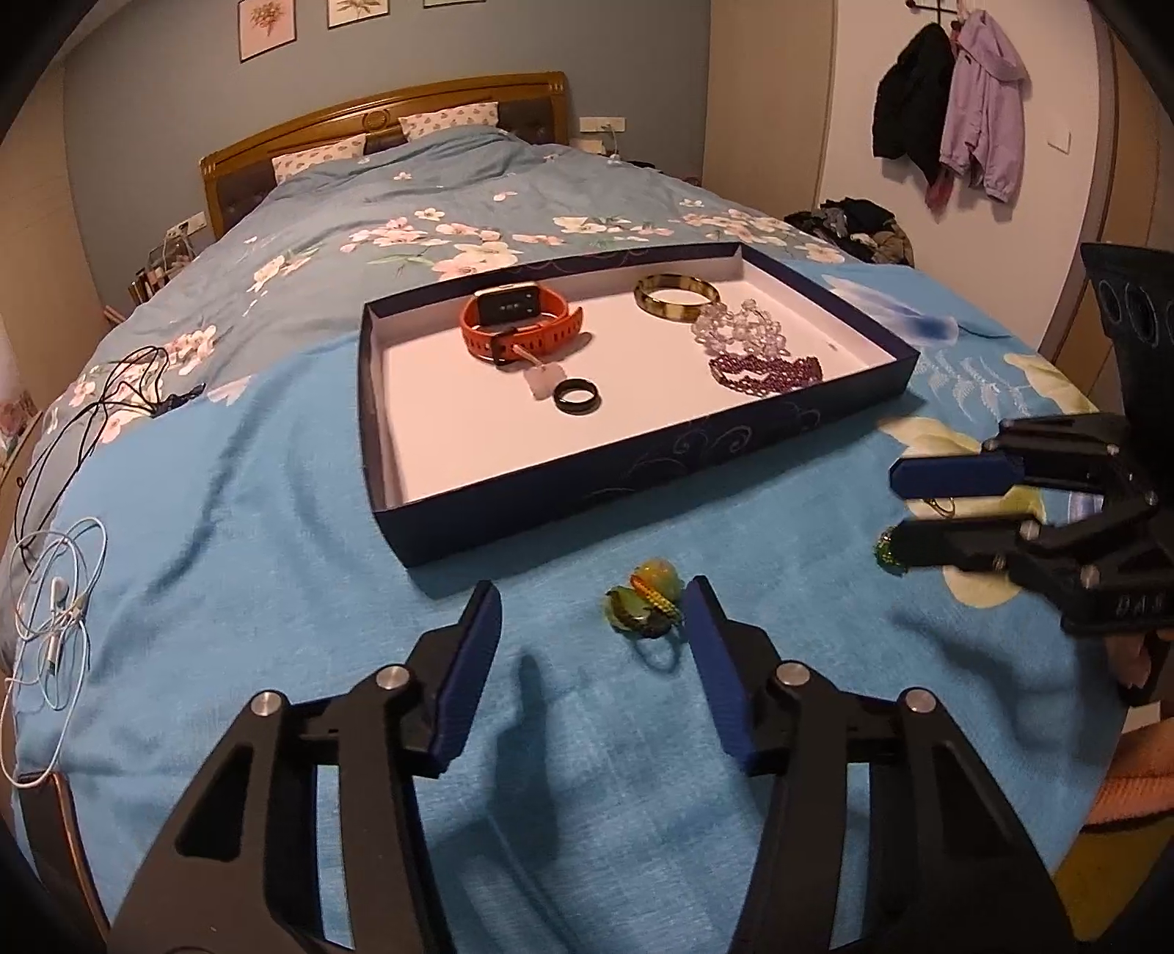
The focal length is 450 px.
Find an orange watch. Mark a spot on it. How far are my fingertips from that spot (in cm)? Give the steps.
Where the fingertips would meet: pixel (590, 591), depth ≈ 13.1 cm
Orange watch: pixel (511, 316), depth ≈ 27.5 cm
Forward = object depth - fingertip depth = 27.5 - 13.1 = 14.4 cm
Right of the fingertips ≈ -5.1 cm
Down from the fingertips ≈ -13.5 cm
Straight-line distance = √(forward² + right² + down²) = √(14.4² + (-5.1)² + (-13.5)²) = 20.4 cm
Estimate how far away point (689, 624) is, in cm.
11.6
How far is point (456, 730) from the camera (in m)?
0.073
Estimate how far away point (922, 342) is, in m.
0.292
